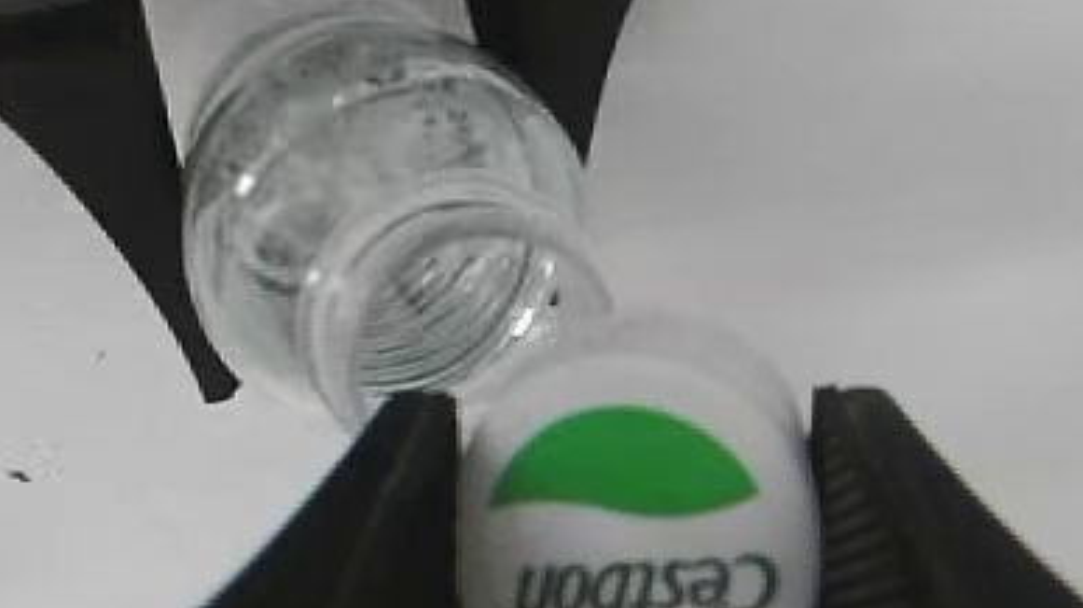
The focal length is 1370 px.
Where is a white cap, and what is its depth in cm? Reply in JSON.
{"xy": [639, 561], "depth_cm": 10.3}
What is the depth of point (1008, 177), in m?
0.332
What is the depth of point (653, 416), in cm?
10.3
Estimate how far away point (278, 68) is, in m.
0.194
